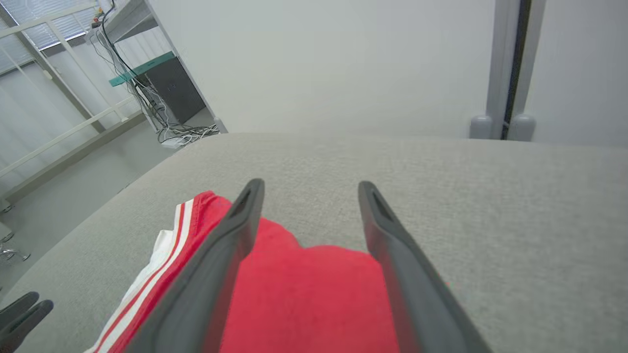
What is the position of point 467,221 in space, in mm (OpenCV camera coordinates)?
(133, 41, 202)

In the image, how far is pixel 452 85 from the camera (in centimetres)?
48.1

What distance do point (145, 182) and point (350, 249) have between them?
0.434 meters

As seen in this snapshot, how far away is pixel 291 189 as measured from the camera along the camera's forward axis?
306mm

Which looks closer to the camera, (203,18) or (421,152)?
(421,152)

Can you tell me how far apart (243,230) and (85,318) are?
28.5 cm

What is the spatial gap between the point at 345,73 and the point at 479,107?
30.3cm

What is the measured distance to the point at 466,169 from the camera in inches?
10.27

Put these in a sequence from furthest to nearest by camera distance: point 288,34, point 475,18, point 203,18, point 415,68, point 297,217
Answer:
point 203,18 → point 288,34 → point 415,68 → point 475,18 → point 297,217

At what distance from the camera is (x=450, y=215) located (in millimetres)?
211

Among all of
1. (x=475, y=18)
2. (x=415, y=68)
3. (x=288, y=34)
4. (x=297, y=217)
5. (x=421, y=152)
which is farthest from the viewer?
(x=288, y=34)

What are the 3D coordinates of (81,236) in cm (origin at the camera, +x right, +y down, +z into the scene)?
(-35.7, 9.8, 35.8)

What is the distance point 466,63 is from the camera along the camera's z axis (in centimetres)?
44.5

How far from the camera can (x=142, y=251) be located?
0.282 meters

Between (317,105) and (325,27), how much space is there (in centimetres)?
20.8

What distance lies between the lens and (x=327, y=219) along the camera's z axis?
246 millimetres

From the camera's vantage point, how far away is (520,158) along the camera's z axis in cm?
25.7

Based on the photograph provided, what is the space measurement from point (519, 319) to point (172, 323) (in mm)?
186

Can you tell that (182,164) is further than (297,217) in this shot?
Yes

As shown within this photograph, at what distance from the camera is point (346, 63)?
0.571 m

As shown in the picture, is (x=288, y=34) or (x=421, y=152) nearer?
(x=421, y=152)

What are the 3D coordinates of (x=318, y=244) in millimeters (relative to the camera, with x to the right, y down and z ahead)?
(6, 66, 223)

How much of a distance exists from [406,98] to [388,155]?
290 millimetres
